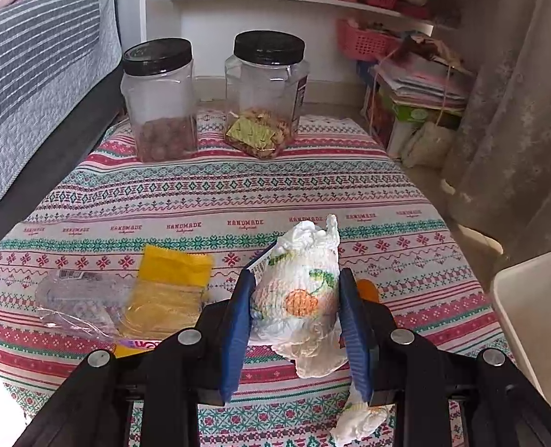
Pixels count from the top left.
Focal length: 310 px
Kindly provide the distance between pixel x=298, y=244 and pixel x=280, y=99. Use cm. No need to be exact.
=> Around 32 centimetres.
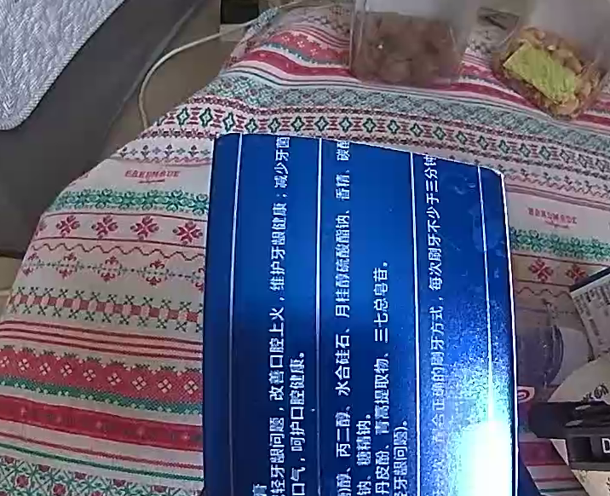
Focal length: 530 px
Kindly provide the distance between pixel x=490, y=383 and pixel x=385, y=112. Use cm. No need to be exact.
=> Around 34 centimetres.
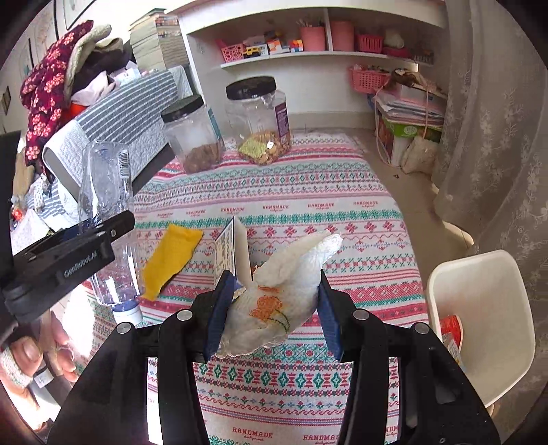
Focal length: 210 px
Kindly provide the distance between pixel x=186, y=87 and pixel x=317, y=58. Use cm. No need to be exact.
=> Around 66 centimetres.
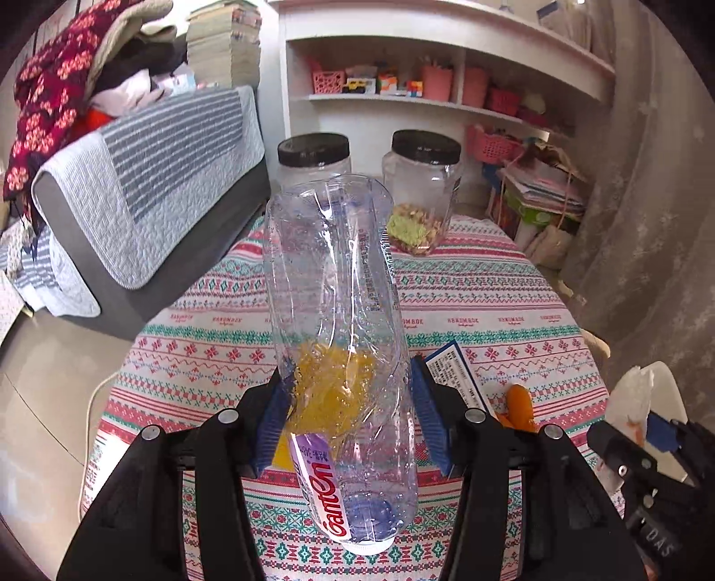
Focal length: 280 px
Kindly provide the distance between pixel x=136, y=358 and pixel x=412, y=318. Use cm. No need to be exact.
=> Around 35 centimetres.
